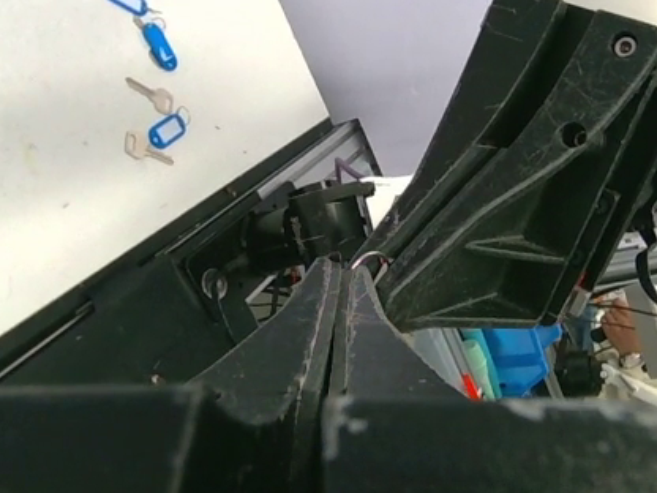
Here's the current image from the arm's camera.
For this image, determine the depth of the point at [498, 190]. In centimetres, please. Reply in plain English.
Looking through the camera, the point at [498, 190] is about 16.6 centimetres away.

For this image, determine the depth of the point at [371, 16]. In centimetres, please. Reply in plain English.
Looking through the camera, the point at [371, 16] is about 78.8 centimetres away.

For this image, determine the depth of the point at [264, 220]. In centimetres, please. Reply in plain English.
Looking through the camera, the point at [264, 220] is about 61.5 centimetres away.

